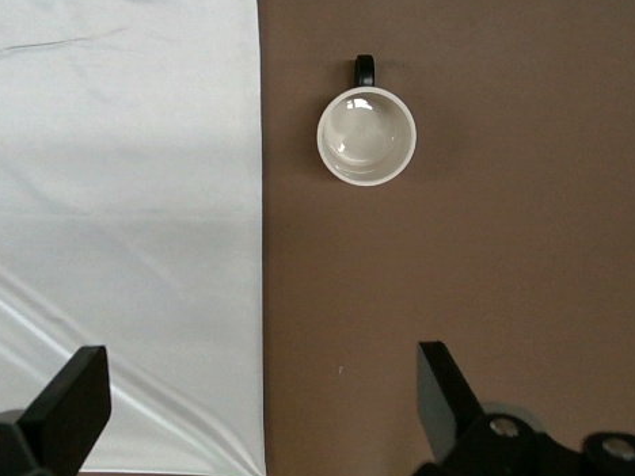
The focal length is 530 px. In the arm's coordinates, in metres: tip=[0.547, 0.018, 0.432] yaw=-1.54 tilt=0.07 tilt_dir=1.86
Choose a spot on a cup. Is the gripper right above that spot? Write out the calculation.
Cup: pixel (367, 130)
Spot straight below the gripper: (311, 162)
Error right in the image ~ 0.062 m
Error up in the image ~ 0.036 m
Image right, in the arm's axes = (cos(yaw), sin(yaw)) = (cos(-1.54), sin(-1.54)) = (0.031, -1.000)
Image up, in the arm's axes = (-sin(yaw), cos(yaw)) = (1.000, 0.031)
Move = error right * image right + error up * image up = 0.062 * (0.031, -1.000) + 0.036 * (1.000, 0.031) = (0.038, -0.061) m
New position = tip + move = (0.547, 0.018) + (0.038, -0.061) = (0.585, -0.043) m
Length of the move = sqrt(0.038**2 + (-0.061)**2) = 0.072 m
Lined up (within 0.02 m)? 0.072 >= 0.02, so no
